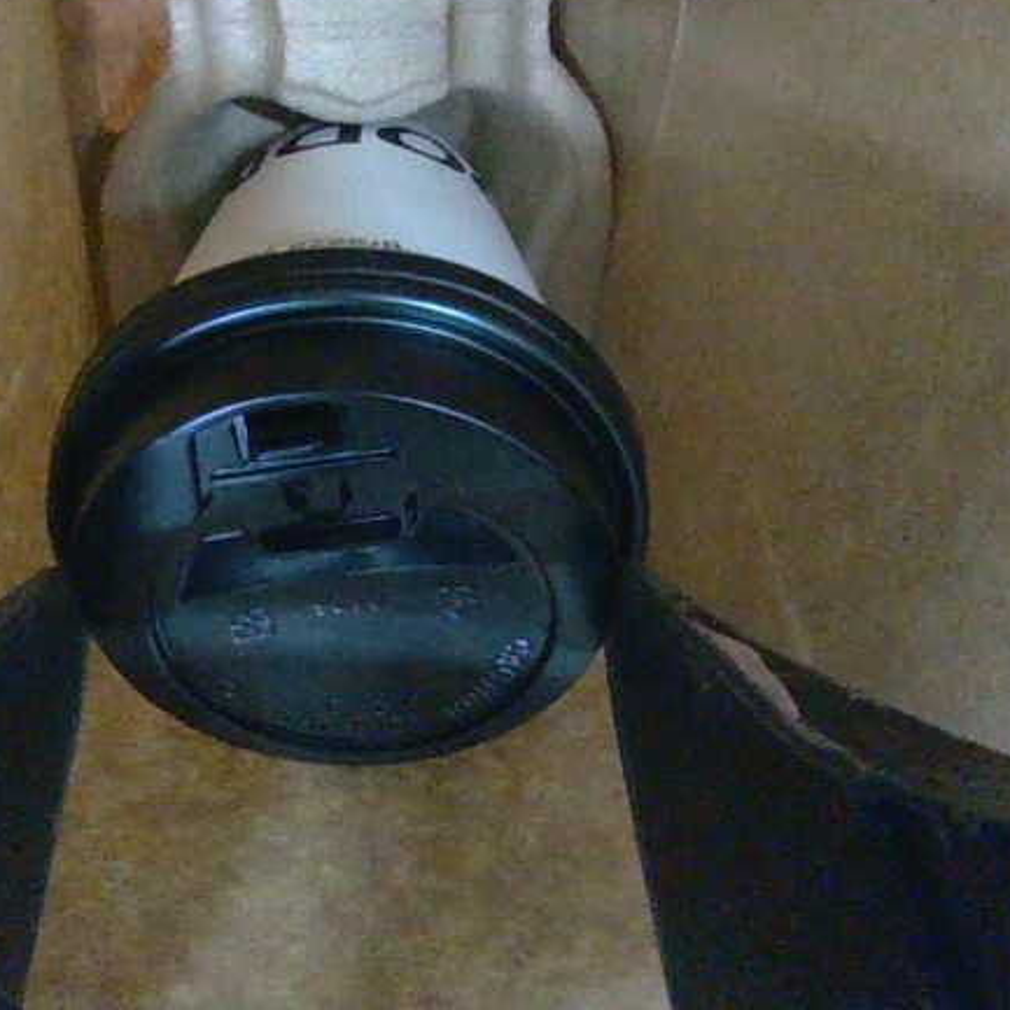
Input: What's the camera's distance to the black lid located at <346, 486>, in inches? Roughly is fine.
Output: Roughly 5 in from the viewpoint.
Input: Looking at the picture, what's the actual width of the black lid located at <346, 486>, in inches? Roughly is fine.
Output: I'd estimate 3 in.
